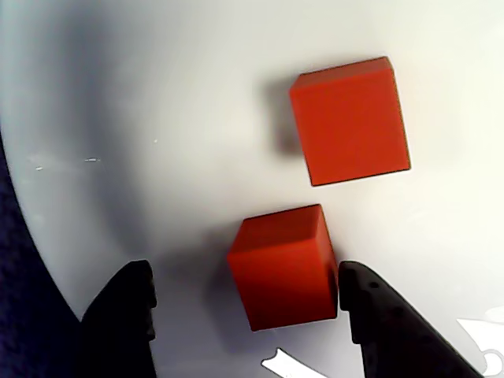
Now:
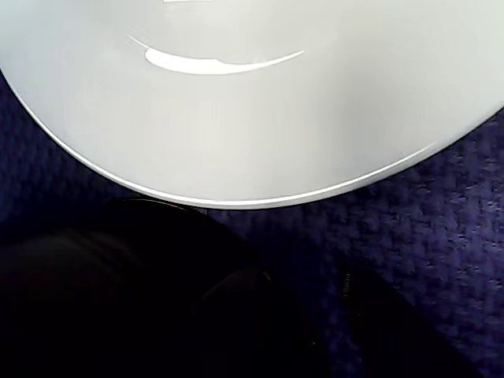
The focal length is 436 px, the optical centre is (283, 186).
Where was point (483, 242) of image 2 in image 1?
out of view
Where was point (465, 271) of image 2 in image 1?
out of view
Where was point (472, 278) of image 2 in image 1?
out of view
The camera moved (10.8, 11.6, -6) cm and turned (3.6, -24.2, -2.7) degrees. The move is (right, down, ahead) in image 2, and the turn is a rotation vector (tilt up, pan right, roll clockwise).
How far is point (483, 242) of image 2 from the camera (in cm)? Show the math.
In image 1: out of view, so can't triangulate
Estimated depth ≈ 11.8 cm
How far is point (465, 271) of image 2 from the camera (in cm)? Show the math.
In image 1: out of view, so can't triangulate
Estimated depth ≈ 12.2 cm
